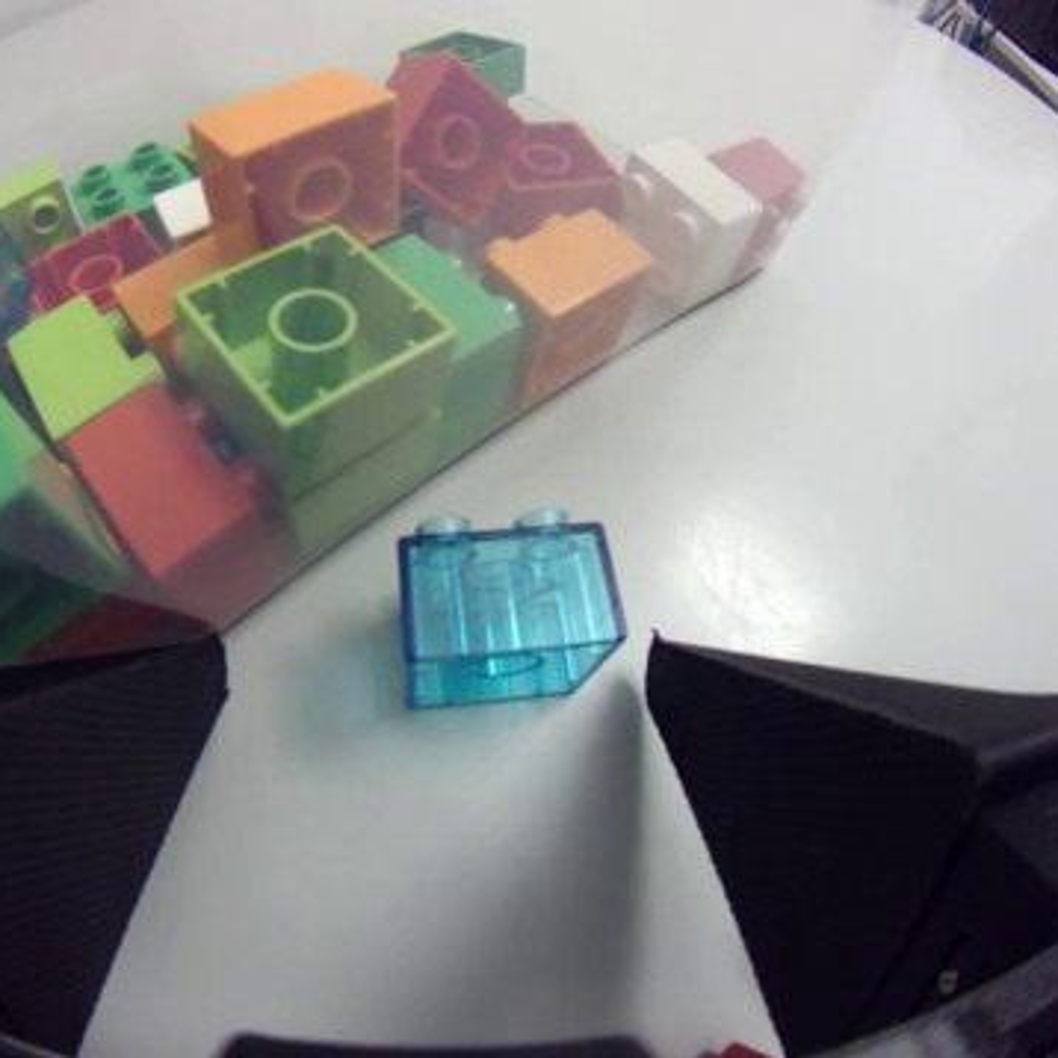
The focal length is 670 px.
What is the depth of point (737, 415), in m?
0.150
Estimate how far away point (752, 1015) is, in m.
0.082
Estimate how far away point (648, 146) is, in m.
0.094
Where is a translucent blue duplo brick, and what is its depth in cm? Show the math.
Pixel: (509, 589)
Edge pixels: (402, 615), (615, 598)
Apparent size = sqrt((615 - 402)^2 + (615 - 598)^2) = 214 px
True size ≈ 3.0 cm
Depth = focal length * true size / apparent size = 670 * 3.0 / 214 = 9.4 cm
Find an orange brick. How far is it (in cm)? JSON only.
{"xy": [568, 270], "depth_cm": 11.0}
